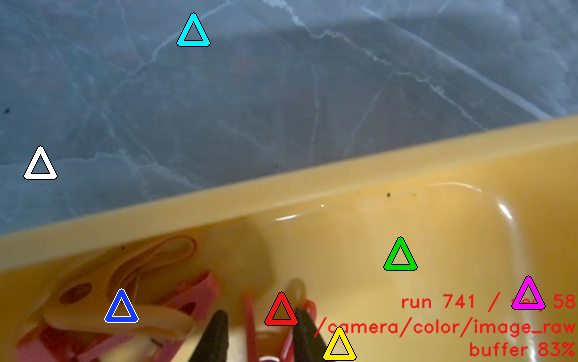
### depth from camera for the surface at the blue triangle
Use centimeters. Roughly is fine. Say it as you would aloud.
nine centimetres

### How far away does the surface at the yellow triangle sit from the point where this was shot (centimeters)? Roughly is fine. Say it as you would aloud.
twelve centimetres

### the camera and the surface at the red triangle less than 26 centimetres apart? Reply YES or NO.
YES

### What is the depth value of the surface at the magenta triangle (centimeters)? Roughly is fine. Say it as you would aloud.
fourteen centimetres

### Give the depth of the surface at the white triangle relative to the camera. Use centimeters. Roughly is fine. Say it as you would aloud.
ten centimetres

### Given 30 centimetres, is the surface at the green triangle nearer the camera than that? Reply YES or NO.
YES

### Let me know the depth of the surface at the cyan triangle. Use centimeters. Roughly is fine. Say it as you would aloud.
eleven centimetres

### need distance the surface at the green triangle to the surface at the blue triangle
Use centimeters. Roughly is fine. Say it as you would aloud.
twelve centimetres

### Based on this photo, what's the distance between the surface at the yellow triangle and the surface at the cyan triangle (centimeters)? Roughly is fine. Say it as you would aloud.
fifteen centimetres

